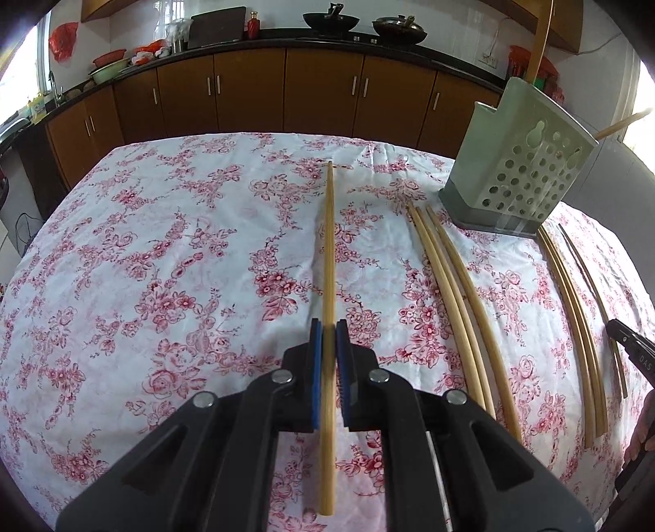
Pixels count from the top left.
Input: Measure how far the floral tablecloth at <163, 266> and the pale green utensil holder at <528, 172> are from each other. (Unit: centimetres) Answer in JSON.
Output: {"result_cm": 29.3}
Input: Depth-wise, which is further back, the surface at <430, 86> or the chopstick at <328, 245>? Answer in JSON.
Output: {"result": "surface at <430, 86>"}
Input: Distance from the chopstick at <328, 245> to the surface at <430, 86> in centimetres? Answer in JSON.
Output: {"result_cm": 133.0}
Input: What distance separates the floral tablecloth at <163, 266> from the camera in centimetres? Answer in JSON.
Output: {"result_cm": 14.5}
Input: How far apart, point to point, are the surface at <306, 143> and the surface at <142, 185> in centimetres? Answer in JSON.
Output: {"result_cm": 19.3}
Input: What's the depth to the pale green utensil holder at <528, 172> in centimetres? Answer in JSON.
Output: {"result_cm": 15.1}
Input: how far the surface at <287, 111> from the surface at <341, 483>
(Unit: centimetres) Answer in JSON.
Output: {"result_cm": 141.0}
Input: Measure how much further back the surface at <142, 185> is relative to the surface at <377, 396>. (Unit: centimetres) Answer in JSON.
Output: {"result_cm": 13.1}
